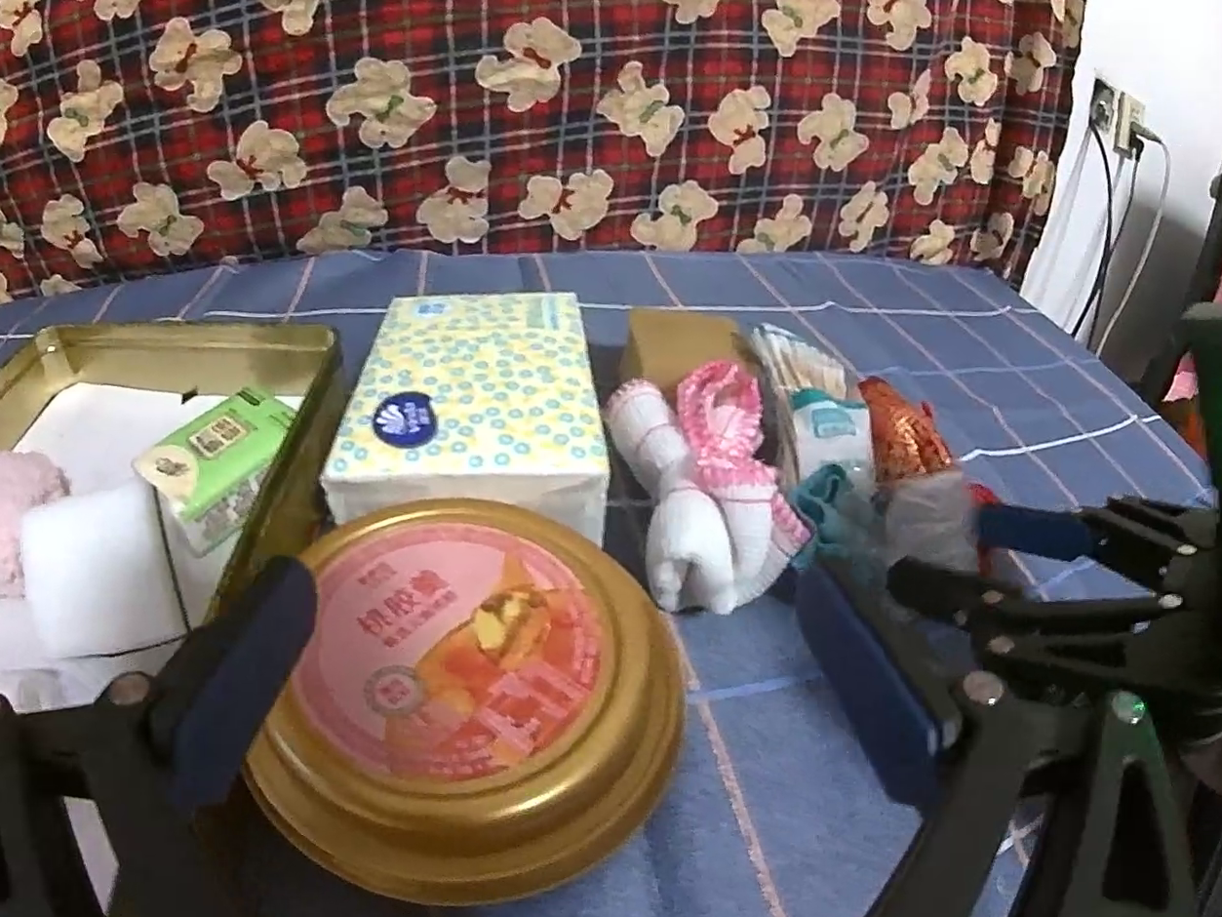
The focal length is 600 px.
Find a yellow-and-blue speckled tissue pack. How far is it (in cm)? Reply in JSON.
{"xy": [476, 398], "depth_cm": 20.7}
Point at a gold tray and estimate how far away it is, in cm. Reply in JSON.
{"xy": [178, 358], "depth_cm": 26.0}
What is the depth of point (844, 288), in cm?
46.2
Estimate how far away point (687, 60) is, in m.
0.411
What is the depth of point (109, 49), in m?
0.285
